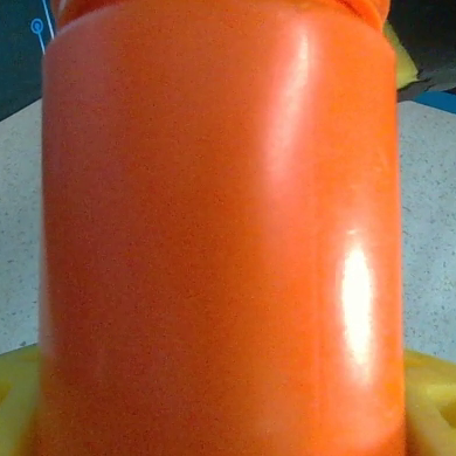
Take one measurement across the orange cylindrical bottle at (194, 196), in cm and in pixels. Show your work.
Actual size: about 4.5 cm
Edges: (45, 196), (398, 196)
Apparent size = 398 - 45 = 353 px
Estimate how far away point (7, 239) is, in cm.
40.8
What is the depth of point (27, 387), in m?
0.065
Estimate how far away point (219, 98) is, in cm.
4.9
